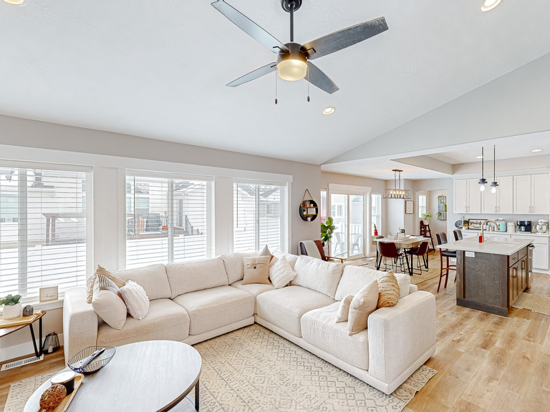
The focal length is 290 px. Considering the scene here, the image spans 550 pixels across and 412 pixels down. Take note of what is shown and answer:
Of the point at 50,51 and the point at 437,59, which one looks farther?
the point at 437,59

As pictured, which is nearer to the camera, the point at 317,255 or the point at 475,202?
the point at 317,255

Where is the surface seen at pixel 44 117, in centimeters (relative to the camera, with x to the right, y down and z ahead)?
(-234, -91, 315)

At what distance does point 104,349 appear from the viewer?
221cm

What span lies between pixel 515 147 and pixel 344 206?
3785 millimetres

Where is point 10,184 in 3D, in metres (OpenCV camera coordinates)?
(-2.64, -0.21, 3.12)

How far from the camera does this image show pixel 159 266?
12.0ft

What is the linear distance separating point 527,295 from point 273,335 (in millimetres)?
4265

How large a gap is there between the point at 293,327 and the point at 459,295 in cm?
275

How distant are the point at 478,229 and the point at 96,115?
8314mm

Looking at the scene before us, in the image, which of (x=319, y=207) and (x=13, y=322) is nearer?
(x=13, y=322)

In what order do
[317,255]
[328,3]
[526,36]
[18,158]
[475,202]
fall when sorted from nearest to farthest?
1. [328,3]
2. [526,36]
3. [18,158]
4. [317,255]
5. [475,202]

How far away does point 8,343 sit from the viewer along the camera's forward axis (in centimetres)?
304

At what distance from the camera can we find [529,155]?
5.83 metres

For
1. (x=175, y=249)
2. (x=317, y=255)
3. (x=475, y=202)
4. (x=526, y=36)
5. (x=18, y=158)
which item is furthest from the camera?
(x=475, y=202)

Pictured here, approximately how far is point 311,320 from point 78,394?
182cm

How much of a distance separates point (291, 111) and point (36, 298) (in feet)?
11.4

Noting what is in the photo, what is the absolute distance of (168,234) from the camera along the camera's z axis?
415 centimetres

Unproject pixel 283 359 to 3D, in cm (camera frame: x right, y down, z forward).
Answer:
(9, 148, 281)

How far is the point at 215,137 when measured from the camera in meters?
4.12

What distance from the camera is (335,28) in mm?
2382

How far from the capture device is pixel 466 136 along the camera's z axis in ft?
11.4

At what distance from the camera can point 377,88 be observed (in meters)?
3.26
